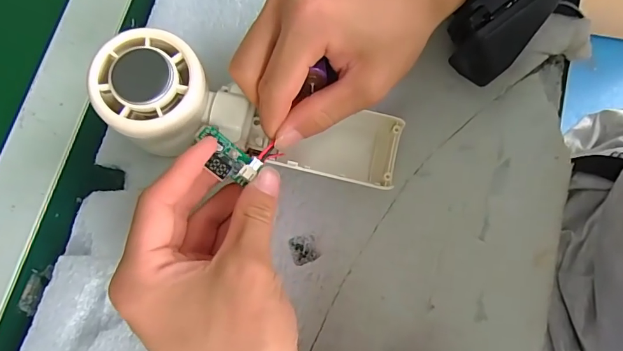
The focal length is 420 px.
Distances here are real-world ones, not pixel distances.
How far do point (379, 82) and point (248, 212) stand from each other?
9.0cm

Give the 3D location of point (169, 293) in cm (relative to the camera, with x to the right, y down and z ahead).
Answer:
(-5.7, 4.7, 16.8)

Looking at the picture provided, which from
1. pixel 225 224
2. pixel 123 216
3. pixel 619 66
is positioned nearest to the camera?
pixel 225 224

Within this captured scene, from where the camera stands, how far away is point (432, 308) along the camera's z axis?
9.38 inches

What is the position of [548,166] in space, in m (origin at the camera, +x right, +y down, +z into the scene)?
(0.145, -0.006, 0.254)

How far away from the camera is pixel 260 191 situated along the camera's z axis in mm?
203

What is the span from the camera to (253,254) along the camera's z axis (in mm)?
180

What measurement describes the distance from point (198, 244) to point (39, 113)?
0.15m

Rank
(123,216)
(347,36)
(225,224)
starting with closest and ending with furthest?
(347,36), (225,224), (123,216)

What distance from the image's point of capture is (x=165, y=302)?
0.17m

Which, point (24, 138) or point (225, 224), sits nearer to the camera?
point (225, 224)

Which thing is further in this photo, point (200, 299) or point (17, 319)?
point (17, 319)

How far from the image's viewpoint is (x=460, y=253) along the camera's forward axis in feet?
0.80

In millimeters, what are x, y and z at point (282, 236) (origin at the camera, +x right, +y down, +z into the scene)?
(-17, 36, 250)

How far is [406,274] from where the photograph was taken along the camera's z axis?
9.54 inches

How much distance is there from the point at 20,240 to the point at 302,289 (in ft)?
0.58

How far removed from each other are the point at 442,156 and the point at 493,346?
112mm

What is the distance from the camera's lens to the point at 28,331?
233 mm

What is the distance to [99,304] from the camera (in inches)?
9.44

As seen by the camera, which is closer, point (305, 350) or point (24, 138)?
point (305, 350)

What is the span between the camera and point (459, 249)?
244mm

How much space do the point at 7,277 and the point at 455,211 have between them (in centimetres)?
27.3

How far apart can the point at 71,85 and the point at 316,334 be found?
0.731 ft
